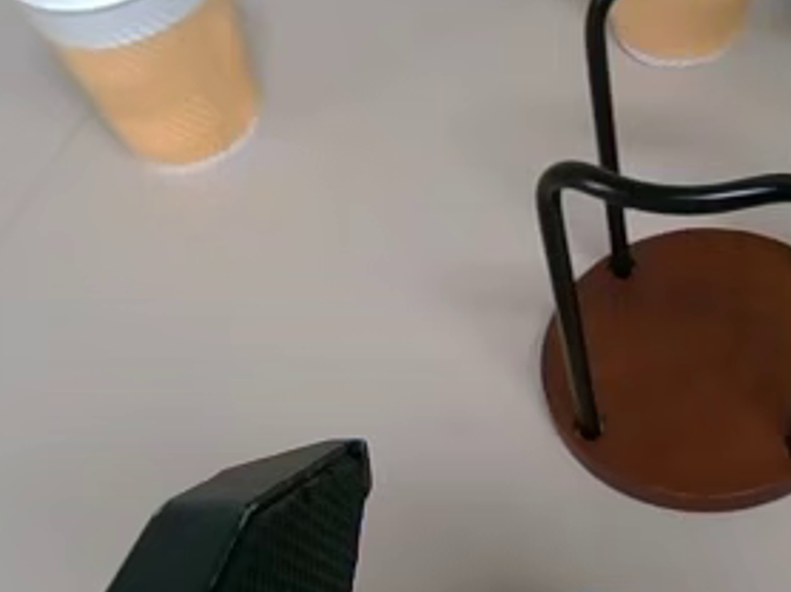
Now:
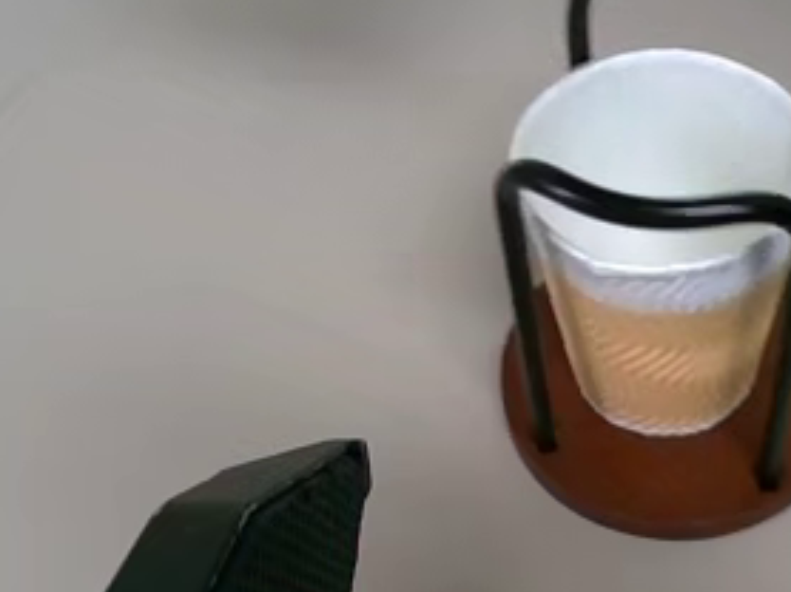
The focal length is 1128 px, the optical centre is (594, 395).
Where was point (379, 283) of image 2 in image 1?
[419, 294]
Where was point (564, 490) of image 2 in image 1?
[609, 473]
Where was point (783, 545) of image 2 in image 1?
out of view
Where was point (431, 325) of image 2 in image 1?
[471, 330]
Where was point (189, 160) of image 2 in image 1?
[230, 193]
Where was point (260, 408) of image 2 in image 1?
[317, 417]
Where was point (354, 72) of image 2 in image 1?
[379, 100]
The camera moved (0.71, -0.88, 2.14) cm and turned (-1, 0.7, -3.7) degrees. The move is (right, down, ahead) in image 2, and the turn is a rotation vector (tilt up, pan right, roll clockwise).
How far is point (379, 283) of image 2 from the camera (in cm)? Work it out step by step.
Match in image 1: (419, 294)
Lens distortion: small
Without the rotation = (419, 294) rotated by (1, -0.7, 3.7) degrees = (412, 262)
Disparity in x = 412 - 379 = 33 px
Pixels from centre = 412 - 594 = -182 px
Depth = (focal length * move right - pixels from centre * move ahead) / disparity = (1128 * 0.71 - (-182) * 2.14) / 33 = (800.88 - (-389.48)) / 33 = 1190.36 / 33 = 36.1 cm
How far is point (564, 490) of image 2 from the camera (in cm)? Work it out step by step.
Match in image 1: (609, 473)
Lens distortion: small
Without the rotation = (609, 473) rotated by (1, -0.7, 3.7) degrees = (591, 454)
Disparity in y = 454 - 490 = -36 px
Pixels from centre = 454 - 395 = 59 px
Depth = (focal length * move down - pixels from centre * move ahead) / disparity = (1128 * (-0.88) - 59 * 2.14) / (-36) = (-992.64 - 126.26) / (-36) = -1118.9 / (-36) = 31.1 cm
